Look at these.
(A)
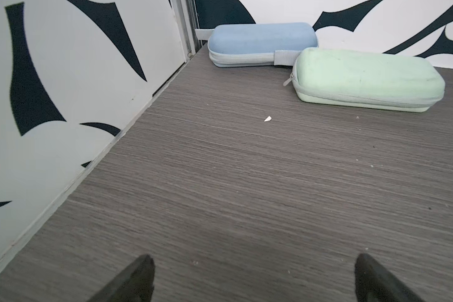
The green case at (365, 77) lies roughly 26 cm from the fingertips.
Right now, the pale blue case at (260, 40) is 32 cm from the gripper tips.
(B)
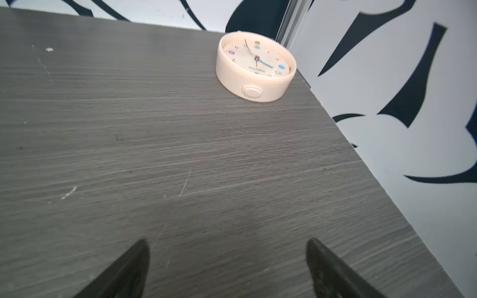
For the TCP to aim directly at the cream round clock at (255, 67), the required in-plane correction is 3 cm to the right and 8 cm up.
